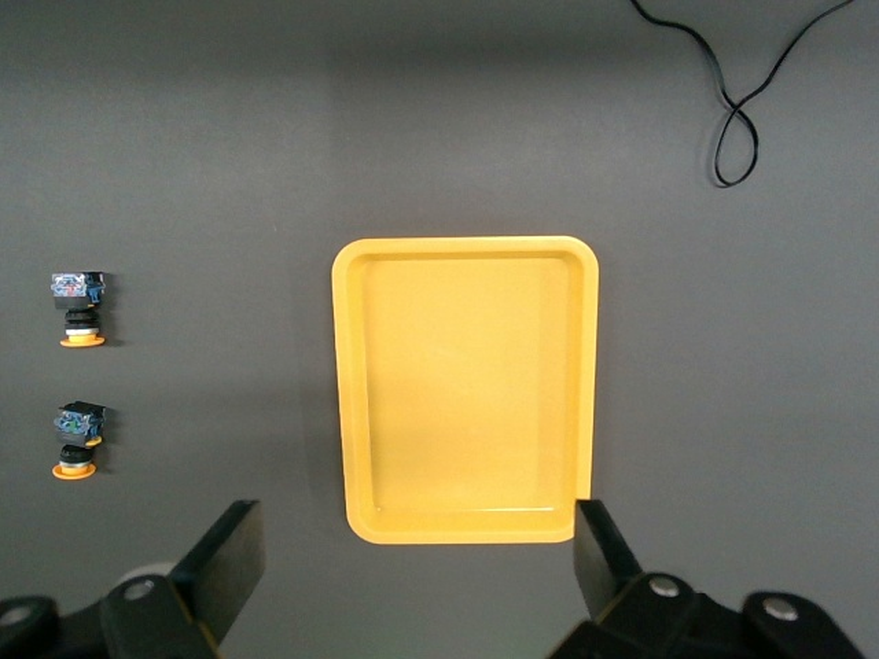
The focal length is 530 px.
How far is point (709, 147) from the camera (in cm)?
52.5
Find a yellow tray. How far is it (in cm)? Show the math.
Pixel: (464, 335)
Edge pixels: (464, 237), (468, 541)
Span in pixels = √((468 - 464)² + (541 - 237)²) = 304 px
True span ≈ 33.3 cm
Depth = focal length × true span / span in pixels = 530 × 33.3 / 304 = 58.1 cm
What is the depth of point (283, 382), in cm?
58.3
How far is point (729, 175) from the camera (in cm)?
52.9
